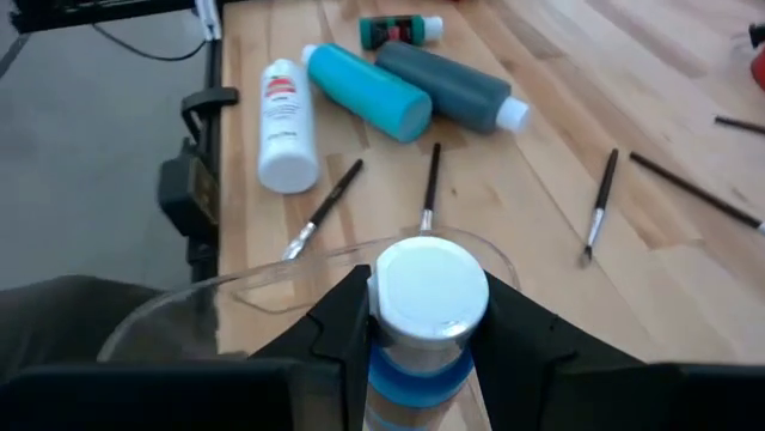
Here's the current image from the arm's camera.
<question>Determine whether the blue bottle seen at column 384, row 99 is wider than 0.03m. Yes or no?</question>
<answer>yes</answer>
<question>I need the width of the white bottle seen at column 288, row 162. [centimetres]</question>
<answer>4.4cm</answer>
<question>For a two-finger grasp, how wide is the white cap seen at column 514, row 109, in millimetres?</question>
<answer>25mm</answer>
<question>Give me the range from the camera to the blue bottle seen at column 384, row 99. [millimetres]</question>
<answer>351mm</answer>
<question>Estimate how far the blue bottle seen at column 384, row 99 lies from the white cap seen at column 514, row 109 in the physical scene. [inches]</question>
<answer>4.6in</answer>
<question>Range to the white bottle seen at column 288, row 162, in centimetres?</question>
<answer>30.9cm</answer>
